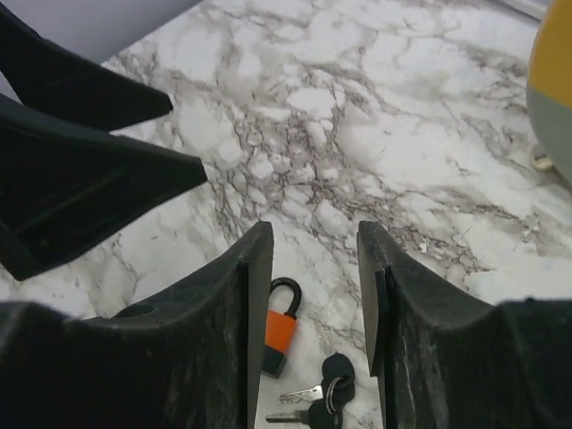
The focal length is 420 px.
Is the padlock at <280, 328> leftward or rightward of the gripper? left
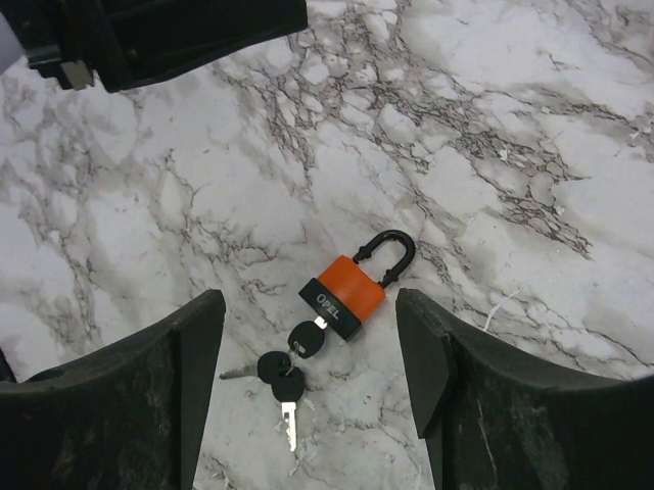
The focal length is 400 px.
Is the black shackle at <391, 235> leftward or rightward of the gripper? right
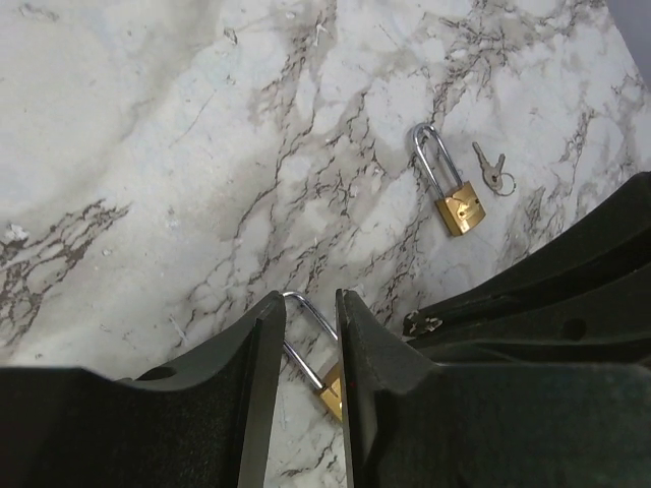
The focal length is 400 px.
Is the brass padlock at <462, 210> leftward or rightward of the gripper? right
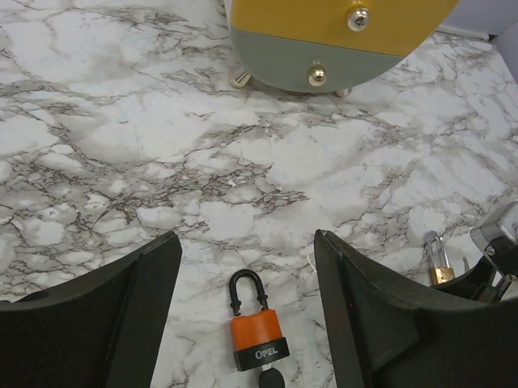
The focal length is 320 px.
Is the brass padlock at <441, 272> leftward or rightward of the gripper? right
